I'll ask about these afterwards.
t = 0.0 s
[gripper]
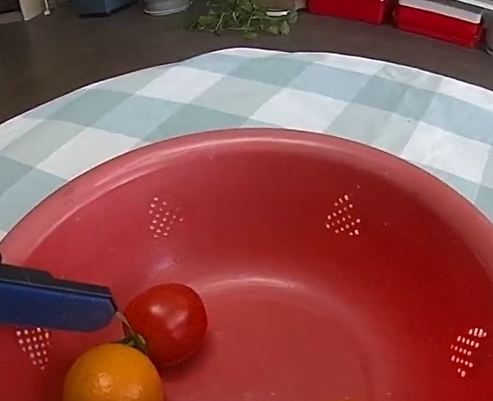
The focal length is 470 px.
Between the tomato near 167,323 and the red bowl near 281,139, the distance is 9.1 cm.
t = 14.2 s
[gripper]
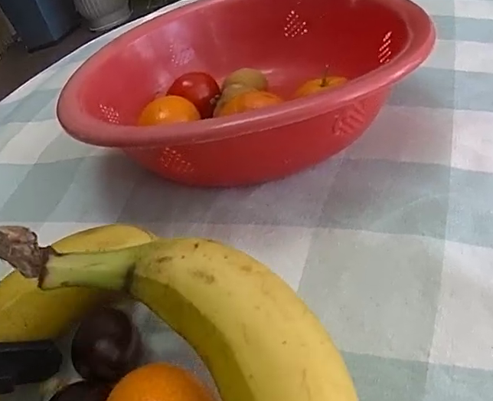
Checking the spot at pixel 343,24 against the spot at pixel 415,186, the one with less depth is the spot at pixel 415,186.
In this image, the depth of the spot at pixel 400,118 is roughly 24.6 cm.
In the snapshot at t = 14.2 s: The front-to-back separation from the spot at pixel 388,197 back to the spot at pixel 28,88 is 25.0 cm.
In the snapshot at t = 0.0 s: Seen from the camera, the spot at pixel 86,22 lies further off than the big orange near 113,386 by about 218.7 cm.
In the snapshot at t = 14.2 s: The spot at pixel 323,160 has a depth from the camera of 23.0 cm.
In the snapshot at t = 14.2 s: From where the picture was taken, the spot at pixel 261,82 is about 27.3 cm away.
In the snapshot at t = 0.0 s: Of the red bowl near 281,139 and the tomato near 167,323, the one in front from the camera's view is the tomato.
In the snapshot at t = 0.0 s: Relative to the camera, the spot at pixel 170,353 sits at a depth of 16.6 cm.
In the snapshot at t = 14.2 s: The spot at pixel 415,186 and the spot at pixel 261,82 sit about 11.5 cm from each other.
